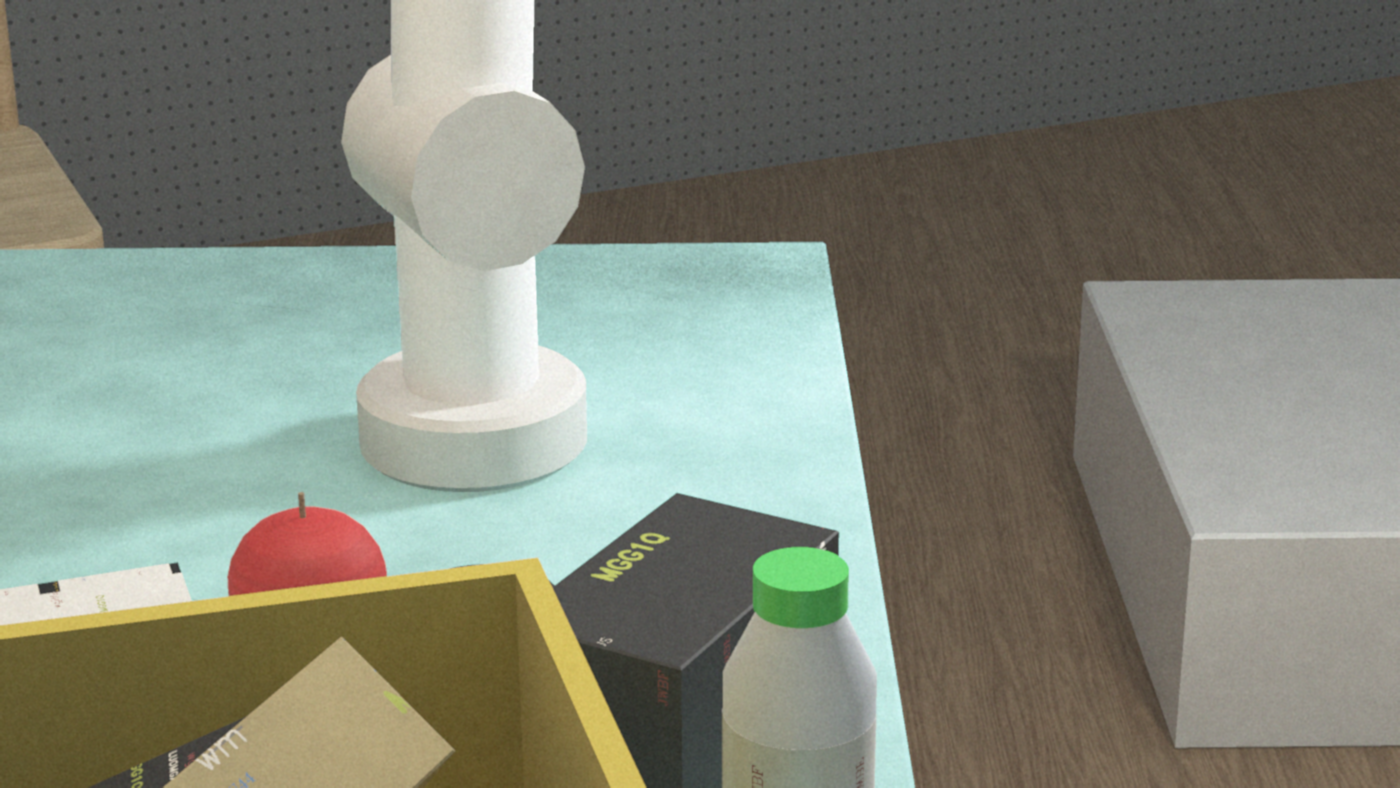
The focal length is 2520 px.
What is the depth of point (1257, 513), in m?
2.367
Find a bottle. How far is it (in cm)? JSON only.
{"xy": [799, 682], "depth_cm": 78.2}
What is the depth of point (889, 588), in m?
2.726
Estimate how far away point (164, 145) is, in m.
3.650
